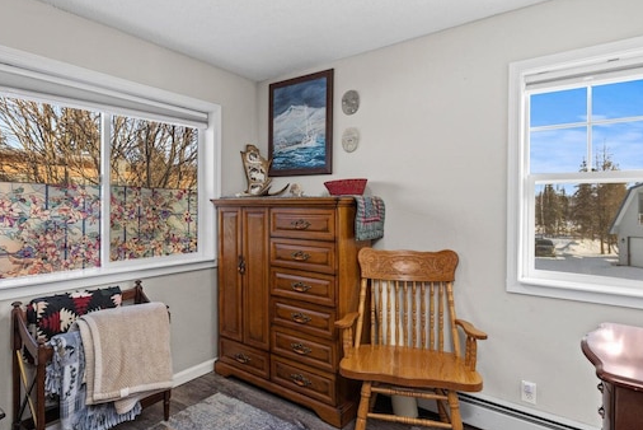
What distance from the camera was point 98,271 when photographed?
243cm

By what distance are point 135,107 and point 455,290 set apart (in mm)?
2471

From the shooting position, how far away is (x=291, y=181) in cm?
325

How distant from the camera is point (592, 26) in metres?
2.02

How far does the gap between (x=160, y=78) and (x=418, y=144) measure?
6.14ft

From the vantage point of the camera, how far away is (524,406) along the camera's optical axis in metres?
2.20

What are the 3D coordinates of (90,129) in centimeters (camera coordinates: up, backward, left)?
(56, -244, 151)

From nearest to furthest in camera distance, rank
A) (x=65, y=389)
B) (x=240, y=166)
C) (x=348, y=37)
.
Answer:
(x=65, y=389) < (x=348, y=37) < (x=240, y=166)

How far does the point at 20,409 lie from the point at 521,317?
110 inches

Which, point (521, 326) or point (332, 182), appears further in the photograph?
point (332, 182)

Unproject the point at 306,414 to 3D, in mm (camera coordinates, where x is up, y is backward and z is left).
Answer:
(-1286, -2455, 98)

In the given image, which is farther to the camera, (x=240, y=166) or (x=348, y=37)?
(x=240, y=166)

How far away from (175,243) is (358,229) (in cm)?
150

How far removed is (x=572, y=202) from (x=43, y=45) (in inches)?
122

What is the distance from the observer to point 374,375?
1.98 meters

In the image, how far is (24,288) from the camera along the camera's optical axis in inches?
80.6

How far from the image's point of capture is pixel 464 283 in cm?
240

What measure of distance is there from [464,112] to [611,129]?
2.47ft

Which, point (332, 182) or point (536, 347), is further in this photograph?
point (332, 182)

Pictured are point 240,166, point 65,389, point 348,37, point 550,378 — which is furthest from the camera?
point 240,166

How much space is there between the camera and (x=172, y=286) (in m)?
2.81

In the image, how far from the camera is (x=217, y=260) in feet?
10.1

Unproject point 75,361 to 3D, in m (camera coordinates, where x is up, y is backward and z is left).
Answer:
(-0.72, -1.84, 1.21)
